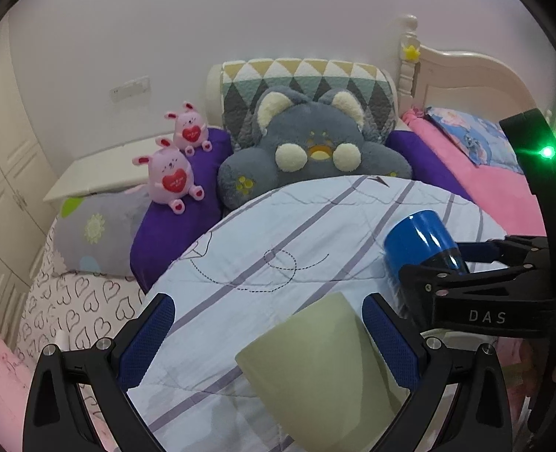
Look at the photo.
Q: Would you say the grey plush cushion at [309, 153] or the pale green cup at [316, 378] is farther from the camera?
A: grey plush cushion
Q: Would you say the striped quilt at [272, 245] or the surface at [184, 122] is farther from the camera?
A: surface at [184, 122]
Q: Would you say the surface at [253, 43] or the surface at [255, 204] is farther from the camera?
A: surface at [253, 43]
